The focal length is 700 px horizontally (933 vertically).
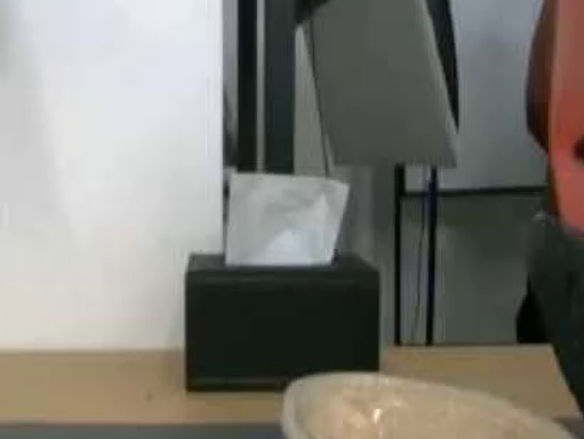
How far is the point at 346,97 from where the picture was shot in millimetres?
1984

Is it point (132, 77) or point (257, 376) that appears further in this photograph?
point (132, 77)

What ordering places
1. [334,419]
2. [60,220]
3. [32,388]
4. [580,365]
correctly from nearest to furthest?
[580,365]
[334,419]
[32,388]
[60,220]

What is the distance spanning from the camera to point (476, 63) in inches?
106.33

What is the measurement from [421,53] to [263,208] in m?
1.148

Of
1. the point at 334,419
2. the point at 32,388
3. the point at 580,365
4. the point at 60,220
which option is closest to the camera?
the point at 580,365

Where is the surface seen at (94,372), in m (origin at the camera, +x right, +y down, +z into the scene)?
(-0.216, 0.126, 0.734)

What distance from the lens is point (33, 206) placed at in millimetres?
810

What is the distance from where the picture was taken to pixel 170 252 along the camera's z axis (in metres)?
0.833

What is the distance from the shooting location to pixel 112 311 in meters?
0.824

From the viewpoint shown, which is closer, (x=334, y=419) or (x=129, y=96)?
(x=334, y=419)

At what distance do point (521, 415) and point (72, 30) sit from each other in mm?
610

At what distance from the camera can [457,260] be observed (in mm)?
2765

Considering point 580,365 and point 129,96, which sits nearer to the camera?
point 580,365

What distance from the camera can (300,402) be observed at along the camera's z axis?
453mm

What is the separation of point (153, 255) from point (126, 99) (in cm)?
14.5

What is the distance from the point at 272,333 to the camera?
0.691 metres

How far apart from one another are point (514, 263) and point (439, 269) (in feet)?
1.014

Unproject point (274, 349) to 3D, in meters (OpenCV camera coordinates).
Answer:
(-0.019, 0.098, 0.692)

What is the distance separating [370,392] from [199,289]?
0.241 meters

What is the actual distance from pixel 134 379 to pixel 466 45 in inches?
87.22

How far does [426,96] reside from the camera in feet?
5.945

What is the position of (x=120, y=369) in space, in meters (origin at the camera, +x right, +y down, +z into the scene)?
(-0.191, 0.125, 0.747)
